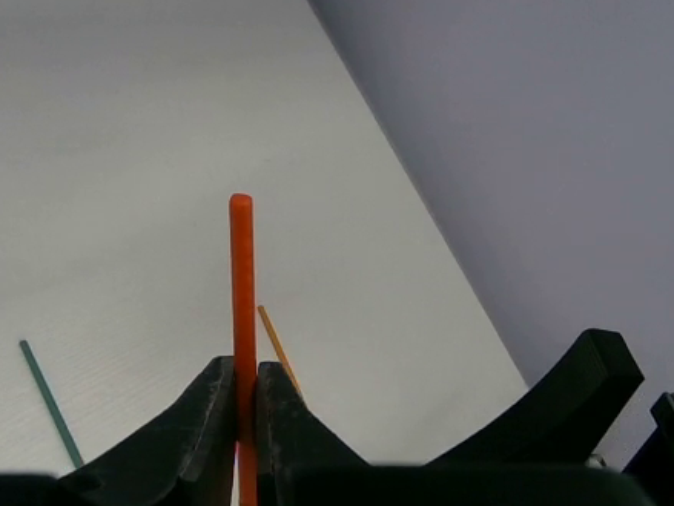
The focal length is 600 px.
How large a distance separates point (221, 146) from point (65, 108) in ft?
0.429

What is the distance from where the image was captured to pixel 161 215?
44.2 centimetres

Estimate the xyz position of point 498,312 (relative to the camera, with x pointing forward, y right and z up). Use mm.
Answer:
(728, 189, -71)

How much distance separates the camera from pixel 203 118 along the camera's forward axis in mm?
505

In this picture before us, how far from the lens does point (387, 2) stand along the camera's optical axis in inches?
26.54

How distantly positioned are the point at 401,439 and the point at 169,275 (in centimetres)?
24.8

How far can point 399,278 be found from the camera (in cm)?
59.7

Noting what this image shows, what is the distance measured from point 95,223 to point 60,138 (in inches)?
2.59

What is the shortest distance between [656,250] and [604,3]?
0.759 ft

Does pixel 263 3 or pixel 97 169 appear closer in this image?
pixel 97 169

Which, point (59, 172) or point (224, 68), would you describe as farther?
point (224, 68)

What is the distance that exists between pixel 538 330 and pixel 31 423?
0.557 metres

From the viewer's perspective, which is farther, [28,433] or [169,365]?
[169,365]

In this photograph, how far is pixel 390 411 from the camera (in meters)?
0.522

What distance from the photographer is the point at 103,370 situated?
1.208 feet

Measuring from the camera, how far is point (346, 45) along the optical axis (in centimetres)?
71.9

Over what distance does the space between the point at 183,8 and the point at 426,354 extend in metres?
0.388

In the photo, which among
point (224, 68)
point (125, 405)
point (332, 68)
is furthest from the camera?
point (332, 68)

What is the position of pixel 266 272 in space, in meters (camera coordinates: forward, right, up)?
(0.488, -0.058, -0.016)

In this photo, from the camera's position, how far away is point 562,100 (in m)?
0.610

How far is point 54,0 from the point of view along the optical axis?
0.450 meters

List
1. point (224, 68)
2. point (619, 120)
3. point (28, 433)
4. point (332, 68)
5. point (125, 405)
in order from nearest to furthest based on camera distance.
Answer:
point (28, 433) < point (125, 405) < point (224, 68) < point (619, 120) < point (332, 68)

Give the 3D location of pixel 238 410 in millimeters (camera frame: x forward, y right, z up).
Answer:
(127, -21, -34)
